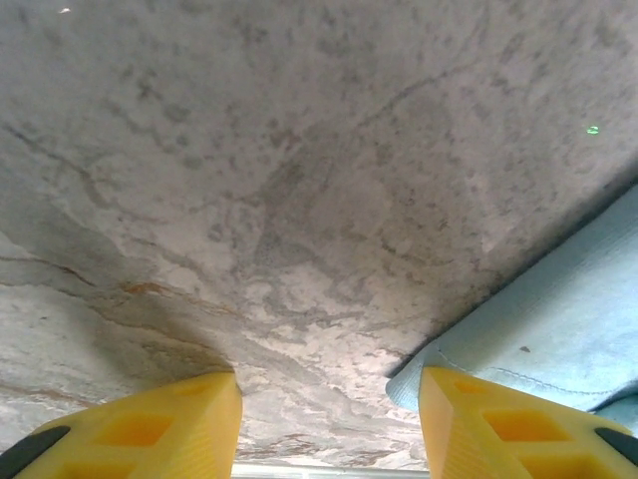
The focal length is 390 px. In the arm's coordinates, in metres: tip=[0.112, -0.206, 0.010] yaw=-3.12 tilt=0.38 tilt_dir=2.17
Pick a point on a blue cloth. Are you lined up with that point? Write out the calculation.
Blue cloth: at (554, 338)
Going straight down, the gripper lands at: (326, 375)
Error right in the picture ≈ 0.051 m
Error up in the picture ≈ 0.012 m
Picture right, in the arm's axes = (cos(yaw), sin(yaw)) = (cos(-3.12), sin(-3.12)) = (-1.000, -0.022)
Picture up, in the arm's axes = (-sin(yaw), cos(yaw)) = (0.022, -1.000)
Move = error right × picture right + error up × picture up = 0.051 × (-1.000, -0.022) + 0.012 × (0.022, -1.000) = (-0.051, -0.013) m
Target = tip + move = (0.112, -0.206) + (-0.051, -0.013) = (0.061, -0.219) m
Length of the move = √((-0.051)² + (-0.013)²) = 0.053 m
Lined up (within 0.02 m)? 0.053 ≥ 0.02, so no
